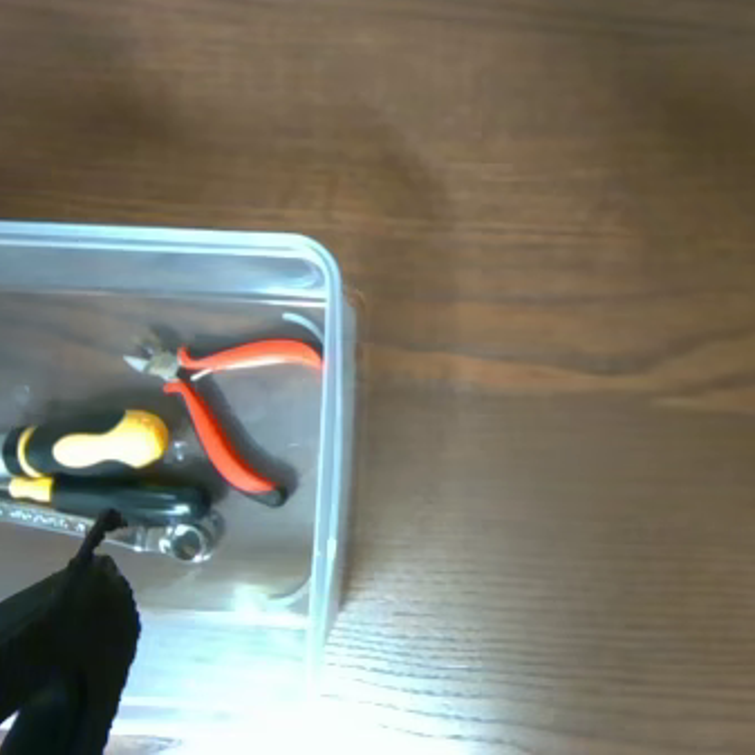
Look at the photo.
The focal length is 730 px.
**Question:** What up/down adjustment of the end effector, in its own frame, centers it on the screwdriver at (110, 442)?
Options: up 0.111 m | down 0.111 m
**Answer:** down 0.111 m

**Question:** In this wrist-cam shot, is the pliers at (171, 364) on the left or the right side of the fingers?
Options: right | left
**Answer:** left

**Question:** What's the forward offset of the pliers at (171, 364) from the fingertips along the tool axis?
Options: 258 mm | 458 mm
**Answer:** 258 mm

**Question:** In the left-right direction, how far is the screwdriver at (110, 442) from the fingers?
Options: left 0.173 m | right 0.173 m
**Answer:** left 0.173 m

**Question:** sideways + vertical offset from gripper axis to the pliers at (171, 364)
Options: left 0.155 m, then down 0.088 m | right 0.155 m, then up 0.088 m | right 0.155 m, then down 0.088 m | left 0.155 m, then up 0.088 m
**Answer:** left 0.155 m, then down 0.088 m

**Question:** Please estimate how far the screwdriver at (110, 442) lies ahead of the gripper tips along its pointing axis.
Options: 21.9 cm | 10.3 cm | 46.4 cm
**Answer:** 21.9 cm

